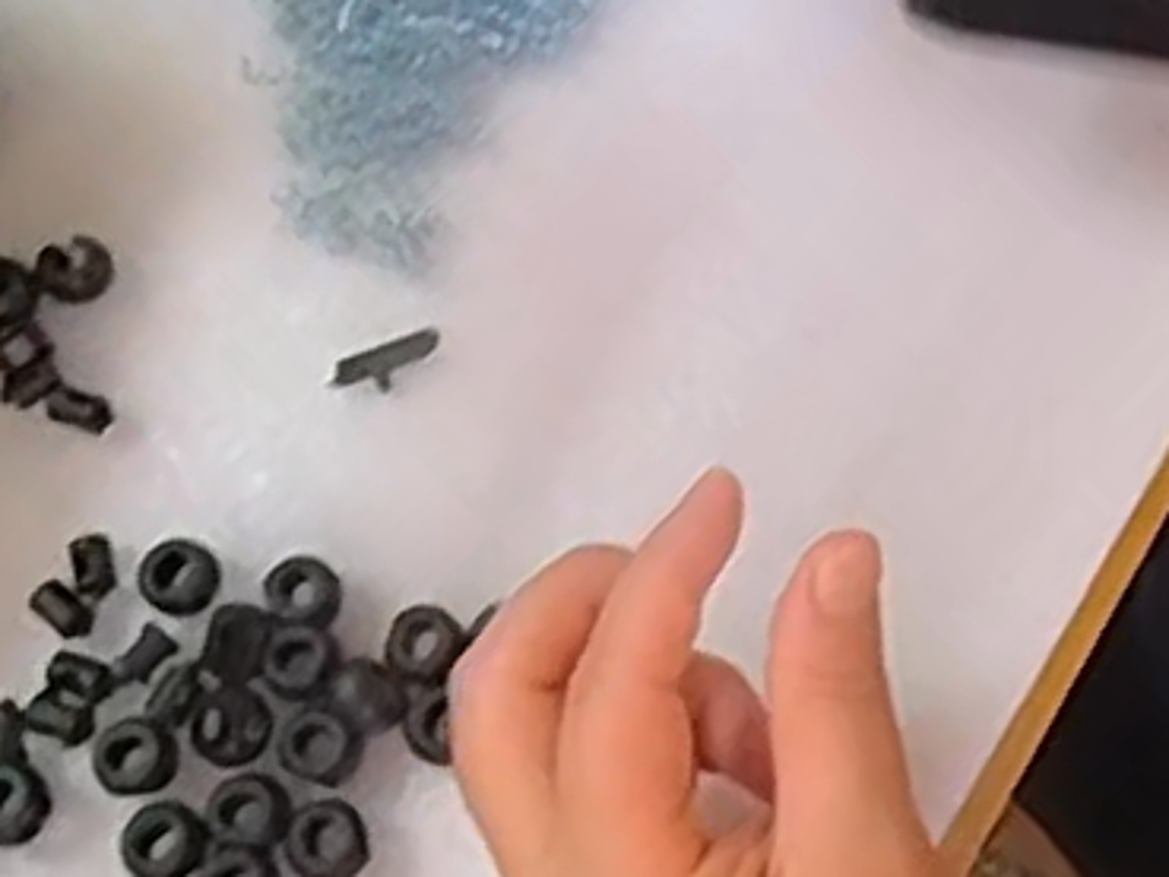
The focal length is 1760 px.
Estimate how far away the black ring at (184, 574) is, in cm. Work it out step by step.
Edges: (136, 579), (222, 579)
Real span ≈ 2.0 cm
Span in the image = 222 - 136 = 86 px
Distance from the camera = focal length · real span / span in the image = 1760 · 2.0 / 86 = 40.9 cm
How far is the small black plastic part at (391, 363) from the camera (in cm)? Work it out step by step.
Edges: (328, 384), (439, 343)
Real span ≈ 2.9 cm
Span in the image = √((439 - 328)² + (384 - 343)²) = 118 px
Distance from the camera = focal length · real span / span in the image = 1760 · 2.9 / 118 = 43.3 cm
